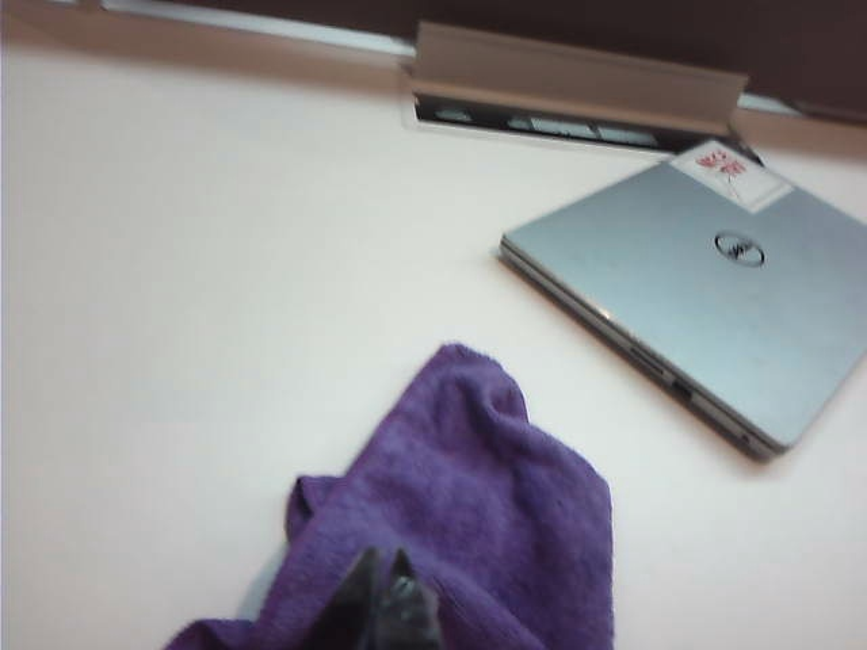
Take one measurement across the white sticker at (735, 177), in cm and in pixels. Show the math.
True size ≈ 9.2 cm
Opposite edges: (690, 150), (775, 201)
Size in pixels = √((775 - 690)² + (201 - 150)²) = 99 px
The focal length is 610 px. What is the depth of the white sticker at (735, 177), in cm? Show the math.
Depth = focal length × true size / size in pixels = 610 × 9.2 / 99 = 56.7 cm
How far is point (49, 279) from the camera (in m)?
0.356
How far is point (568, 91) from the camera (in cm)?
66.7
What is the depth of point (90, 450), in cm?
28.9
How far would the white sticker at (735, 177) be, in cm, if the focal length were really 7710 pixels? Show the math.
Depth = focal length × true size / size in pixels = 7710 × 9.2 / 99 = 716.5 cm
